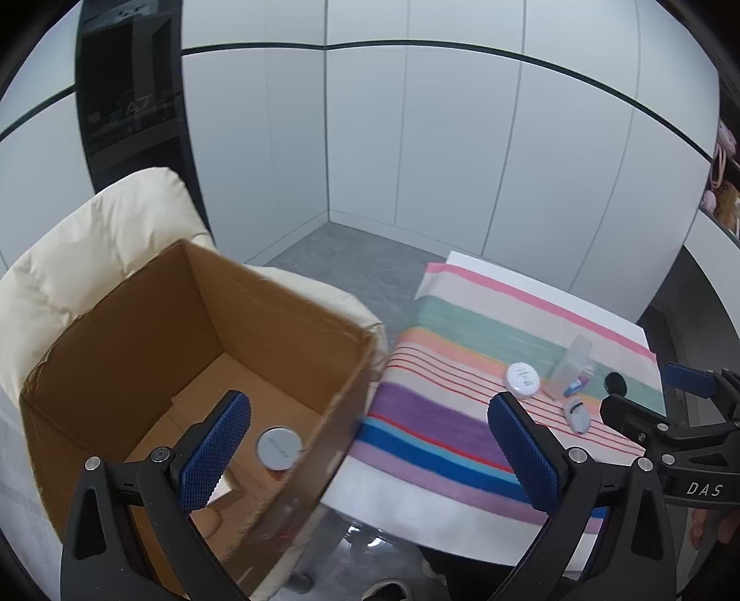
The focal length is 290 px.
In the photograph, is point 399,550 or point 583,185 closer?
point 399,550

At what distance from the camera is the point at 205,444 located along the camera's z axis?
69 millimetres

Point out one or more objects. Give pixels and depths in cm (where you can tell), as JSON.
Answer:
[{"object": "cardboard box", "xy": [115, 333]}, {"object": "round tin", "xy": [278, 446], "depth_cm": 27.8}]

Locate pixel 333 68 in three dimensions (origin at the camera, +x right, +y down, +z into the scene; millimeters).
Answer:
(-166, -1168, 982)

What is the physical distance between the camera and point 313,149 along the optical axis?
4.085ft

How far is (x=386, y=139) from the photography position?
44.72 inches

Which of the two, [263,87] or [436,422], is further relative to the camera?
[263,87]

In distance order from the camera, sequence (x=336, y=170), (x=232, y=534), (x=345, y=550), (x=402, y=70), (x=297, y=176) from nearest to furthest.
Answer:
(x=232, y=534)
(x=345, y=550)
(x=402, y=70)
(x=297, y=176)
(x=336, y=170)

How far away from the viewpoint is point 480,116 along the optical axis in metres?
0.861

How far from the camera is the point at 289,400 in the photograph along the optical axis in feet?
1.275

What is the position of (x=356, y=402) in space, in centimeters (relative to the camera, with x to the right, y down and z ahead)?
(-1.0, 7.3, 22.2)

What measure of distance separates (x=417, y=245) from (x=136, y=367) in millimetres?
1350

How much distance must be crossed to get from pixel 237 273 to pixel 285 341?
0.087 m

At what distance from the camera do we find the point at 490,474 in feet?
0.905

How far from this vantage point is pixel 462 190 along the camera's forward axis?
111.9cm

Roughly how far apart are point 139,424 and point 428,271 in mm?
586

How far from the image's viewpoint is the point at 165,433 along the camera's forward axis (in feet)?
1.022

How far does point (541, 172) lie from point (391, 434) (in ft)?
3.641
